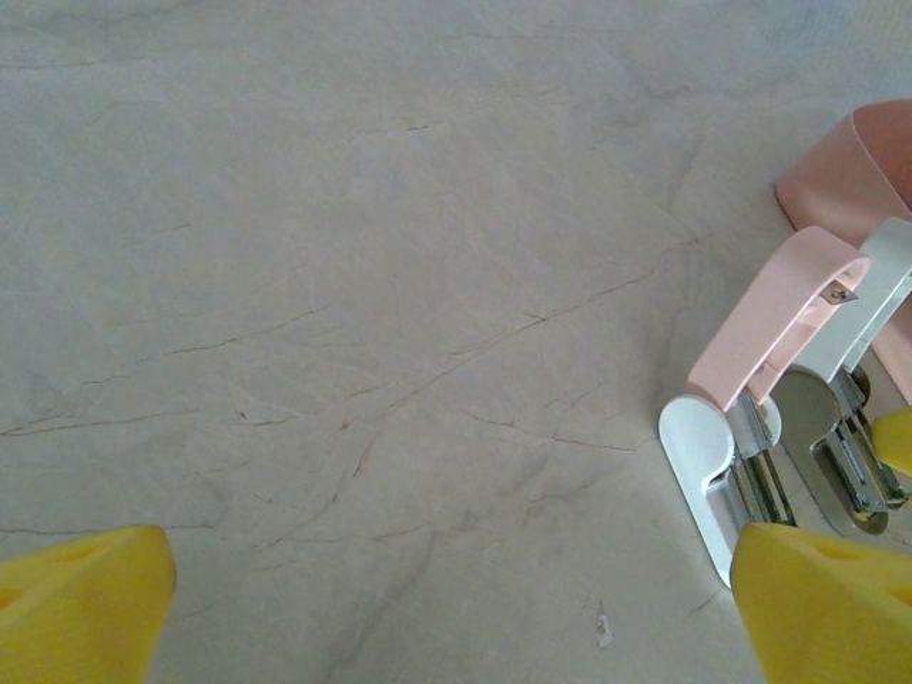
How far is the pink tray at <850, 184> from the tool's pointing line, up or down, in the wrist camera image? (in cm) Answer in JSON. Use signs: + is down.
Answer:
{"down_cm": -2.9}
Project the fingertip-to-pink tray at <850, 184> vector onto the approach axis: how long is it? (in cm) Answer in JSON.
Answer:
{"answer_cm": 18.0}
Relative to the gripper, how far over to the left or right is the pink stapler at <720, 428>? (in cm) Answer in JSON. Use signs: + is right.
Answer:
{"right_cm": 8.0}
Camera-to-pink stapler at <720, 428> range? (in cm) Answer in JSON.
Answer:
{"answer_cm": 16.4}
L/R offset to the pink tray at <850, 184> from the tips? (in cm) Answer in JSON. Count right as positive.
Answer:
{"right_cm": 17.5}
